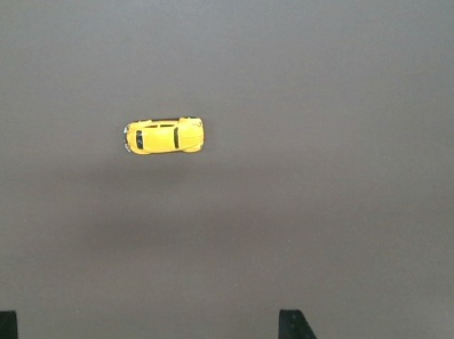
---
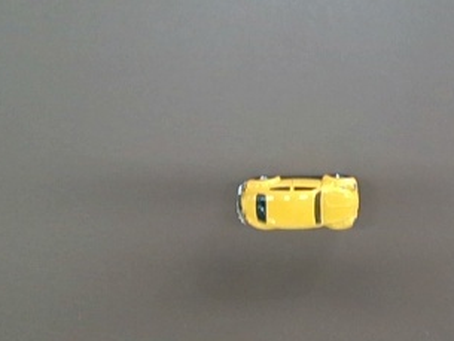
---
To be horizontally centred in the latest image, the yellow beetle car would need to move left.
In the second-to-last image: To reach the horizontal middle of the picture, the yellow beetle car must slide right.
